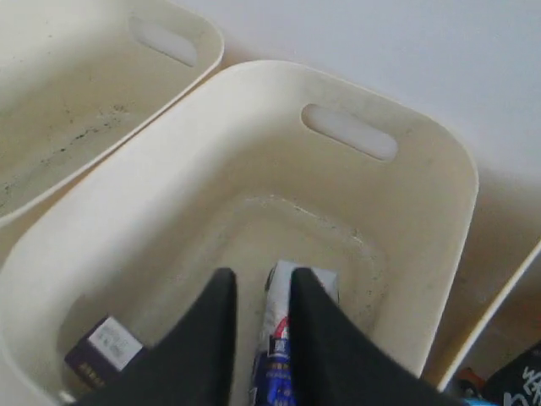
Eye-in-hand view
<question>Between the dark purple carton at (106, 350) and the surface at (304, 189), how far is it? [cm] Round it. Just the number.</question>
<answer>21</answer>
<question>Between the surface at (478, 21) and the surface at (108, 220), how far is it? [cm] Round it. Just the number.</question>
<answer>24</answer>
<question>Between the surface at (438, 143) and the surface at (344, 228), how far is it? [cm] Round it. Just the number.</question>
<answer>13</answer>
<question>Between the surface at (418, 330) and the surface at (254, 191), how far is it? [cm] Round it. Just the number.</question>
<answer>22</answer>
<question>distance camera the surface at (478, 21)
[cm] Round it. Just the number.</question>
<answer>24</answer>
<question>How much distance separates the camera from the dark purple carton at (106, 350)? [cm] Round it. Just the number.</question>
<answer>23</answer>
